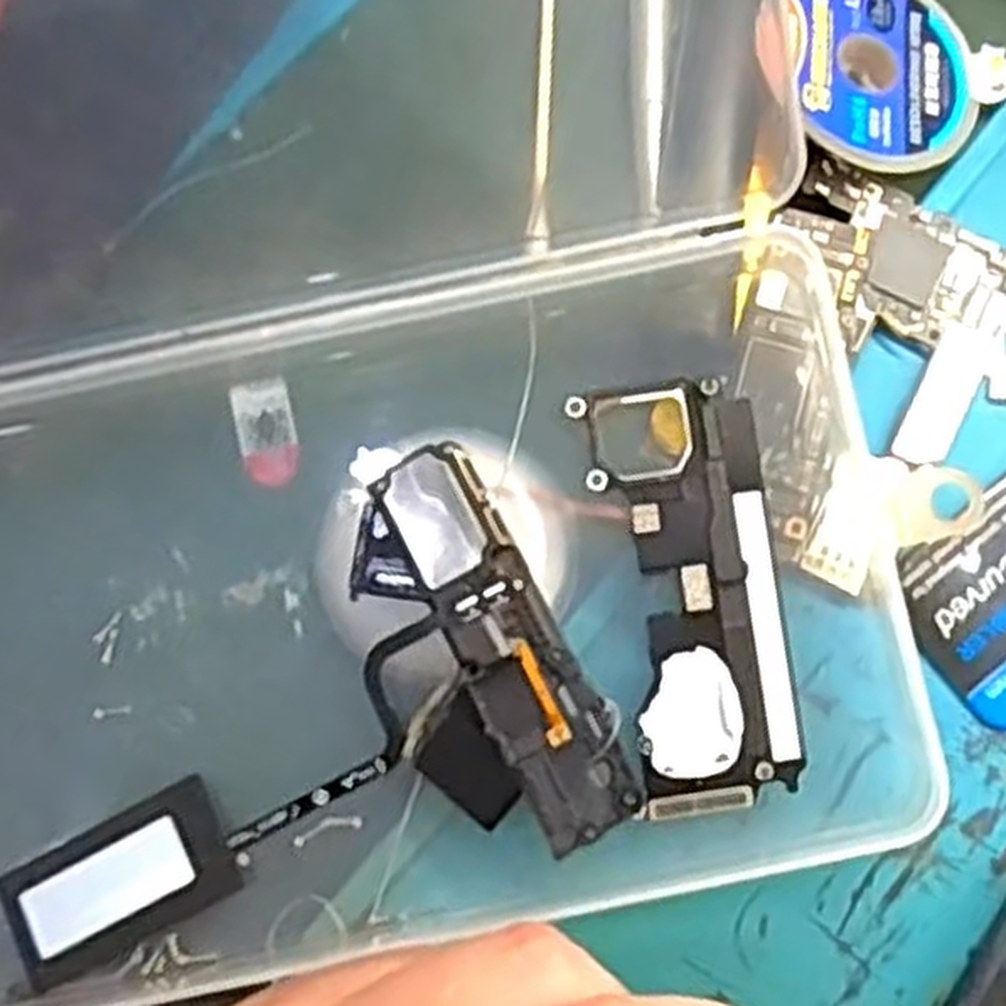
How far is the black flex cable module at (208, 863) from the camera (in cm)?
19.9
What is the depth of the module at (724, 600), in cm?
20.5
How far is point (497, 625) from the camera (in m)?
0.198
